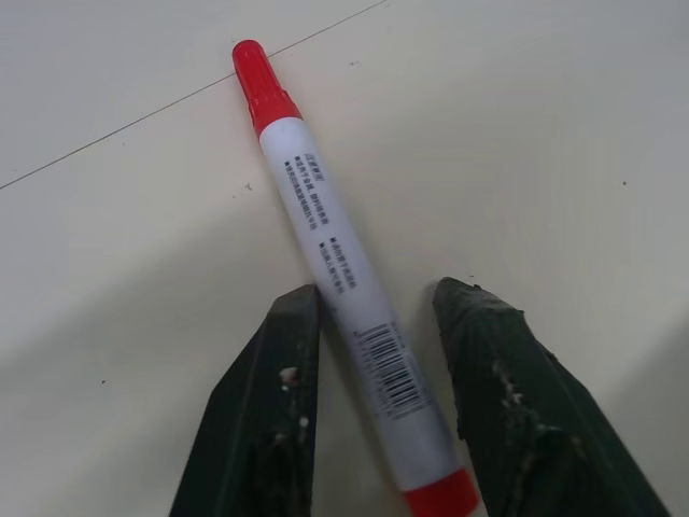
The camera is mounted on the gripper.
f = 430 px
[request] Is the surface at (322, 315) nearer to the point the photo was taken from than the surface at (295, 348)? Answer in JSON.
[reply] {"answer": false}
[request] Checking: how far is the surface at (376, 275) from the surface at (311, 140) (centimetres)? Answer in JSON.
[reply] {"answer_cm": 3.9}
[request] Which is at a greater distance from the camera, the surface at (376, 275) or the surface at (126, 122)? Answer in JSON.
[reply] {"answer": "surface at (126, 122)"}
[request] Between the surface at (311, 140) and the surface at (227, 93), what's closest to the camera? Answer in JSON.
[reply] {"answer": "surface at (311, 140)"}
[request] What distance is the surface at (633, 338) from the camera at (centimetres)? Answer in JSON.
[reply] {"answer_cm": 10.4}
